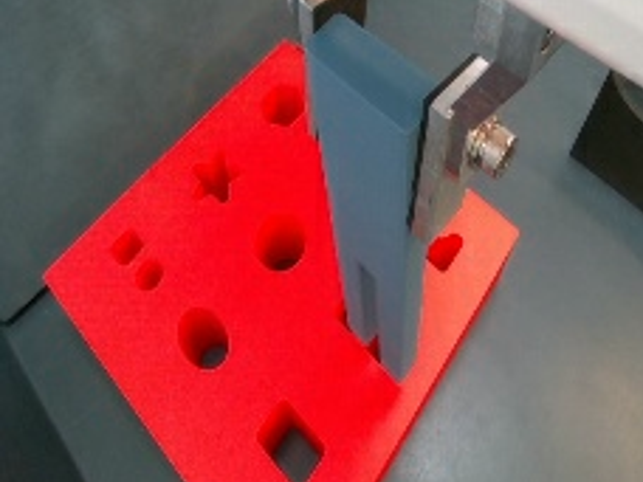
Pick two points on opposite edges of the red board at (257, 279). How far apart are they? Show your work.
Actual size ≈ 22.4 cm
Edges: (150, 172), (407, 429)
Size in pixels = √((407 - 150)² + (429 - 172)²) = 363 px
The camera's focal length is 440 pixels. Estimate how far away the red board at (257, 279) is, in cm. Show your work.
Depth = focal length × actual size / size in pixels = 440 × 22.4 / 363 = 27.2 cm
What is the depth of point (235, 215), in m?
0.307
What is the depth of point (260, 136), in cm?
33.4
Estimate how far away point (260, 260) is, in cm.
31.1
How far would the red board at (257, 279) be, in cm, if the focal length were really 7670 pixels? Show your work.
Depth = focal length × actual size / size in pixels = 7670 × 22.4 / 363 = 473.3 cm
